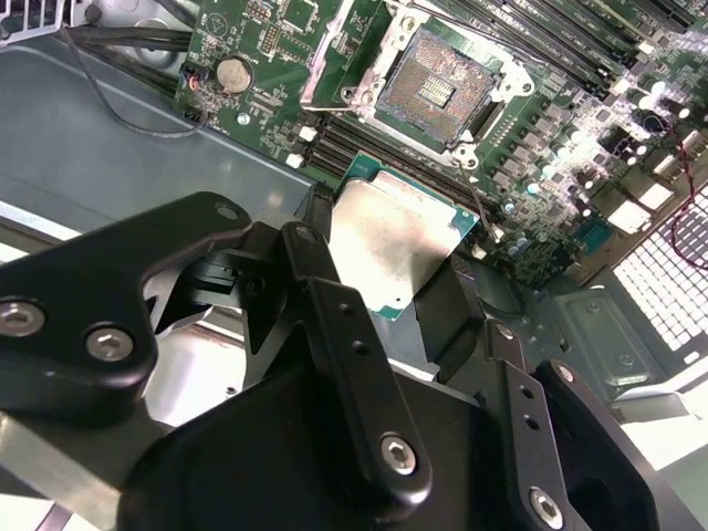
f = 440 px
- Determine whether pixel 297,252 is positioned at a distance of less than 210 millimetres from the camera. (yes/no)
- Yes
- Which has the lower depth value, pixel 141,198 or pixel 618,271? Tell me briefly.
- Comparing pixel 141,198 and pixel 618,271, the smaller distance from the camera belongs to pixel 141,198.
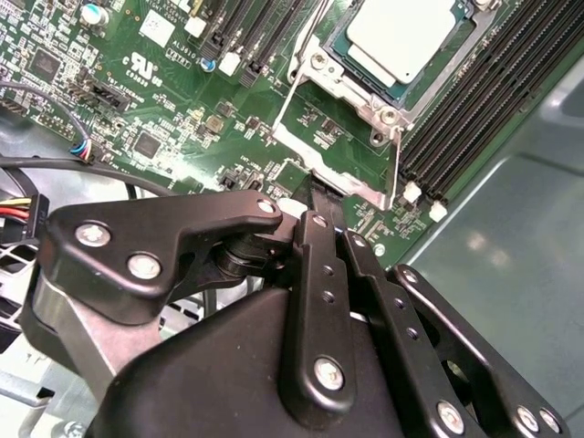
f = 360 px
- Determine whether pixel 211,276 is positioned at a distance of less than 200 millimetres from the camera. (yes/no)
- Yes
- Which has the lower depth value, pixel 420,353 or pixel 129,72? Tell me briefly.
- Comparing pixel 420,353 and pixel 129,72, the smaller distance from the camera belongs to pixel 420,353.
